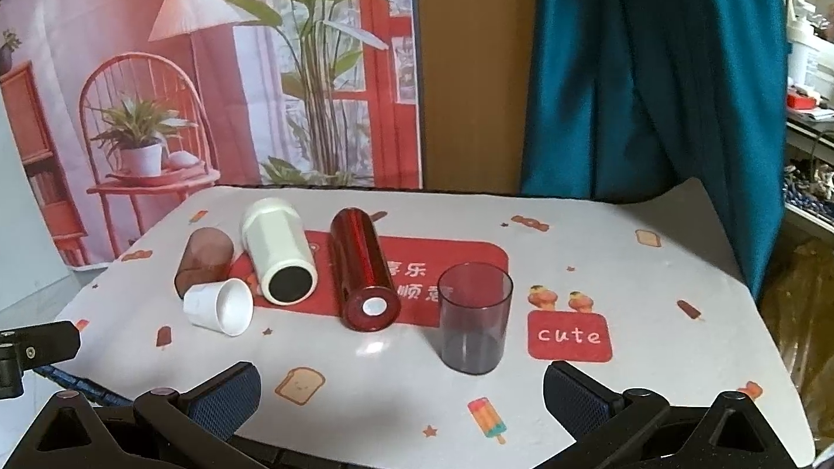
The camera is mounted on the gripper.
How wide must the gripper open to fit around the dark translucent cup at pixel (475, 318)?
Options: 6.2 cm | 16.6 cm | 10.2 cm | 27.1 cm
6.2 cm
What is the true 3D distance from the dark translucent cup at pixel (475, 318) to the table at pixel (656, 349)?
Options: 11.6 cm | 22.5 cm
22.5 cm
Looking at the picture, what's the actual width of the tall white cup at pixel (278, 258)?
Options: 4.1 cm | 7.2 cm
7.2 cm
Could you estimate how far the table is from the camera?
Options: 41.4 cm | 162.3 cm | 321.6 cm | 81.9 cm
41.4 cm
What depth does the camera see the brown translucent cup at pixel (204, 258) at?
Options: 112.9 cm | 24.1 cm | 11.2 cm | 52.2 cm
52.2 cm
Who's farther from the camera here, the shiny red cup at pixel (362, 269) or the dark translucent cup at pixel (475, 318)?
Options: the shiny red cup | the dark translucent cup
the shiny red cup
